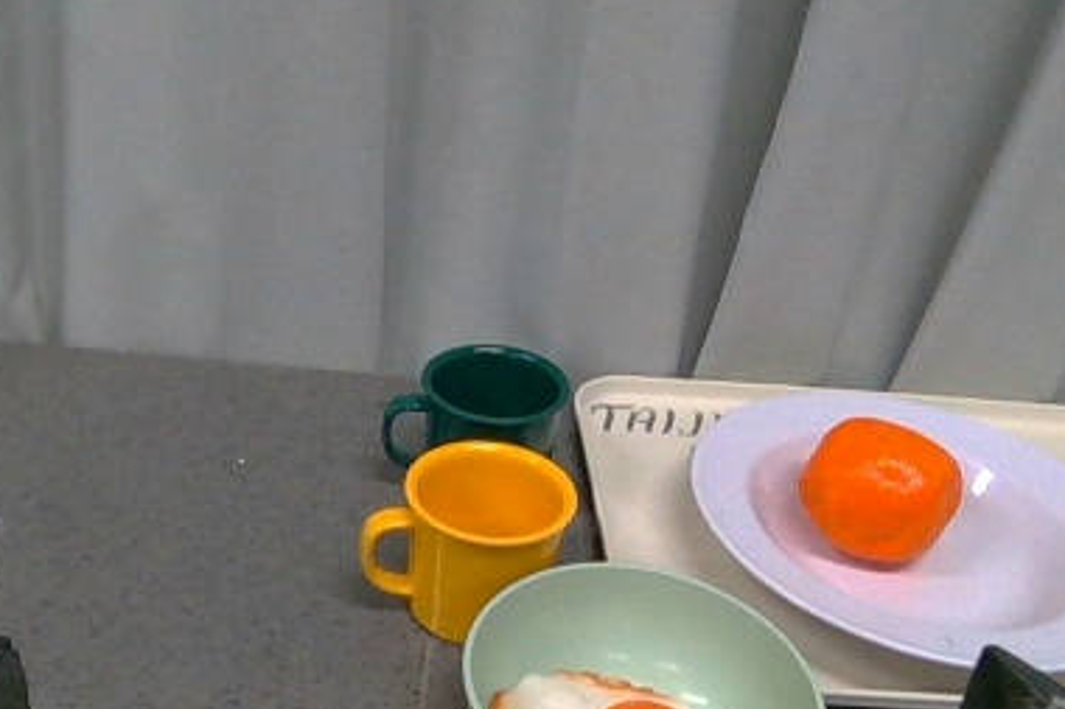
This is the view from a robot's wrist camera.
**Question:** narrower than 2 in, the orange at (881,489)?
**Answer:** No

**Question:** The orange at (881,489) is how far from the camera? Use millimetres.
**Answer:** 541 mm

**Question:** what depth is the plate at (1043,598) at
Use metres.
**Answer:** 0.558 m

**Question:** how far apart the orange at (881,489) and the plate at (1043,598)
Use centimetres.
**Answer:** 10.7 cm

